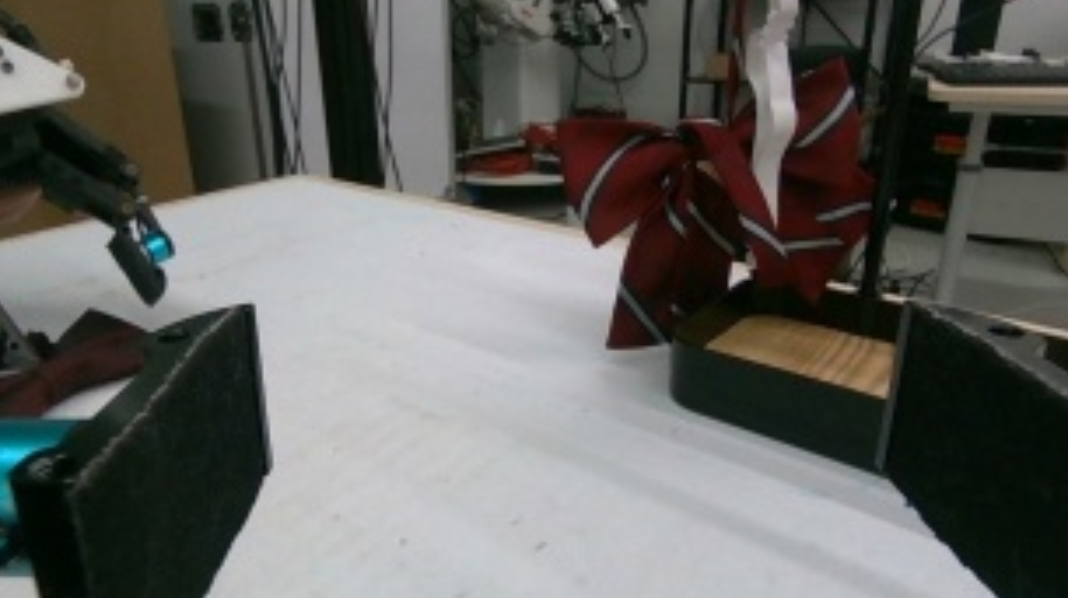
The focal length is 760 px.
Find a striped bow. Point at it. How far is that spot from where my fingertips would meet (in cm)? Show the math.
Where the fingertips would meet: at (555, 357), depth ≈ 11.2 cm
Striped bow: at (656, 180), depth ≈ 33.0 cm
Ahead = object depth - fingertip depth = 33.0 - 11.2 = 21.8 cm
Right of the fingertips ≈ 6.1 cm
Down from the fingertips ≈ -6.4 cm
Total distance = √(ahead² + right² + down²) = √(21.8² + 6.1² + (-6.4)²) = 23.5 cm
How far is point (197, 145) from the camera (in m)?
2.343
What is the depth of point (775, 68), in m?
0.307
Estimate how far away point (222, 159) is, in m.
2.299
